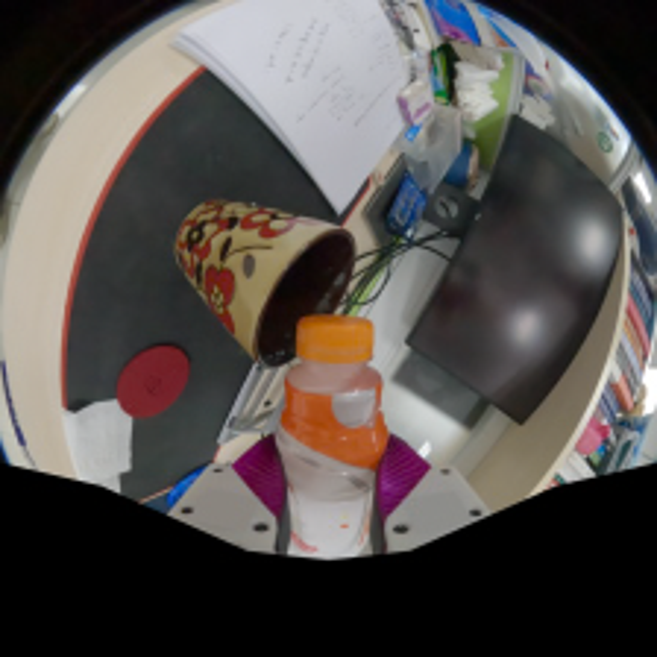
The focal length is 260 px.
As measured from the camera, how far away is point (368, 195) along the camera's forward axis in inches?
13.62

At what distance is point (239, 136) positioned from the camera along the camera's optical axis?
0.13 m

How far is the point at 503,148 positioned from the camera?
0.29 m

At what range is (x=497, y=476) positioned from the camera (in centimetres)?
35.1

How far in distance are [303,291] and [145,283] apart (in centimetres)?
11.8

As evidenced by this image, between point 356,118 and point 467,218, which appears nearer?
point 356,118

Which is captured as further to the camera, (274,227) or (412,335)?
(412,335)

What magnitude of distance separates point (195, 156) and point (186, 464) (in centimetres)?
42.1

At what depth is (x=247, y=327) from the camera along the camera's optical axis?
0.11m

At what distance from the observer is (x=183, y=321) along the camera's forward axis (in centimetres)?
19.6

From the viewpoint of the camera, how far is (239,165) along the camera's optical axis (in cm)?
15.2

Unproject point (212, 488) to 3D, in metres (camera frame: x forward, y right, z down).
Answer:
(0.076, -0.045, 0.062)

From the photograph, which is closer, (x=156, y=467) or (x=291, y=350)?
(x=291, y=350)

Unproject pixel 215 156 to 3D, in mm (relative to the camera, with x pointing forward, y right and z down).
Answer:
(131, -77, -115)

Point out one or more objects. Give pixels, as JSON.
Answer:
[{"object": "clear plastic bottle", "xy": [332, 441]}]

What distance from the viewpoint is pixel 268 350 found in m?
0.15

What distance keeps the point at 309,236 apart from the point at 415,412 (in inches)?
20.88

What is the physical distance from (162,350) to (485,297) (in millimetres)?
471
